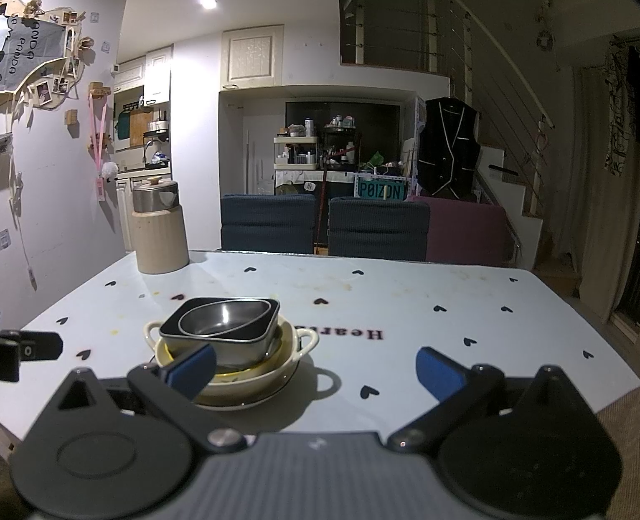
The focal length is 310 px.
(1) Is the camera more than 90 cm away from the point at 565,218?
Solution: Yep.
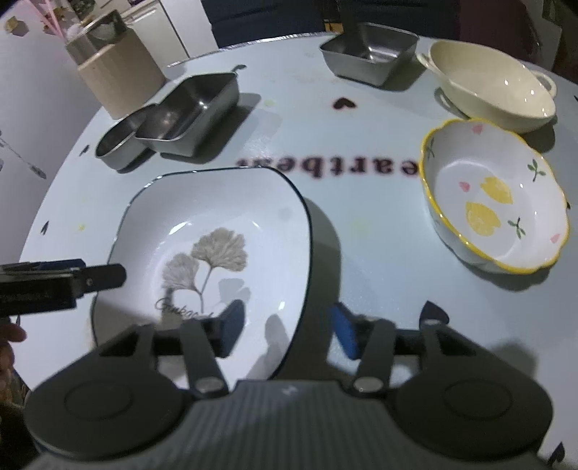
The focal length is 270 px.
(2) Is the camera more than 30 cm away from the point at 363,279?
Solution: Nope.
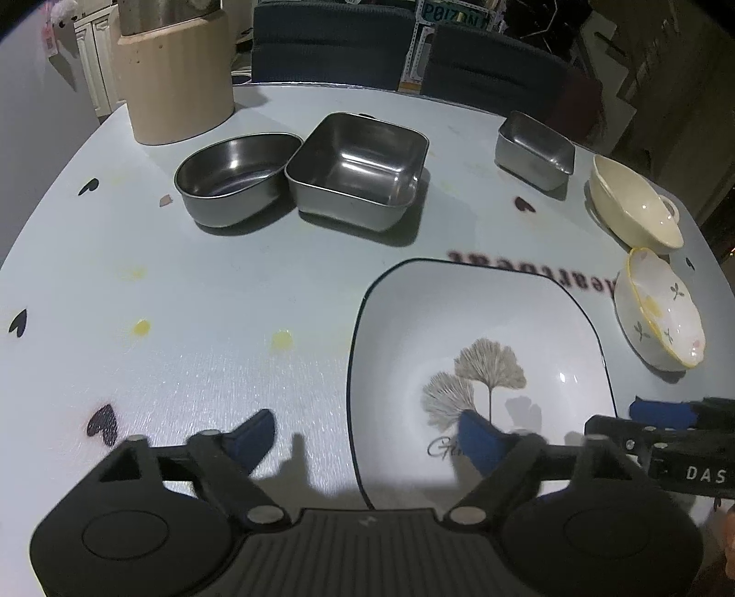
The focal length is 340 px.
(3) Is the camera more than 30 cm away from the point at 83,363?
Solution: Nope.
